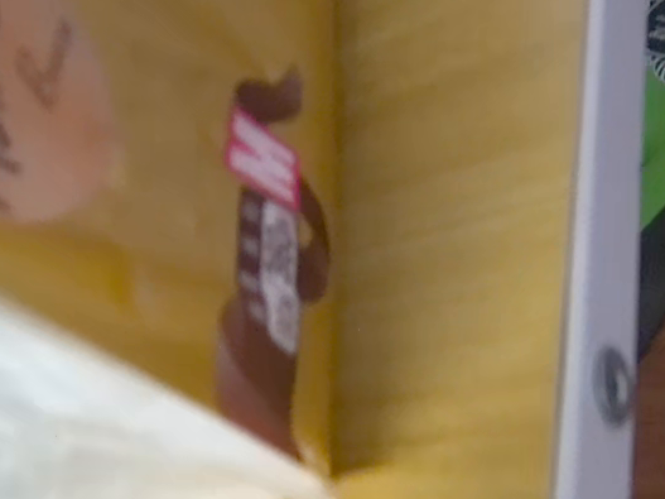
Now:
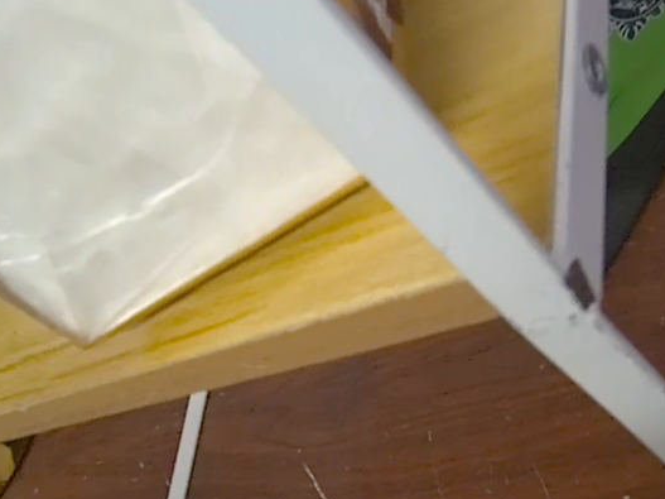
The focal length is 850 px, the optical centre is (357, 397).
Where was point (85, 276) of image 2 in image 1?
out of view
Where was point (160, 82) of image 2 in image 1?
out of view
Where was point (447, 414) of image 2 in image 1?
out of view
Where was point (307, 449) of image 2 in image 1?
out of view
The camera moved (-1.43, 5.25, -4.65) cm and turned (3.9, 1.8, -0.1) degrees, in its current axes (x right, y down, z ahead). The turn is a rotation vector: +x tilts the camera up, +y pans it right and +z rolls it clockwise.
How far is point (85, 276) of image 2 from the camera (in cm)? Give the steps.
Match in image 1: out of view, so can't triangulate
Depth ≈ 15.2 cm
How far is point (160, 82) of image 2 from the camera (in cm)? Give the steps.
Match in image 1: out of view, so can't triangulate
Depth ≈ 12.4 cm
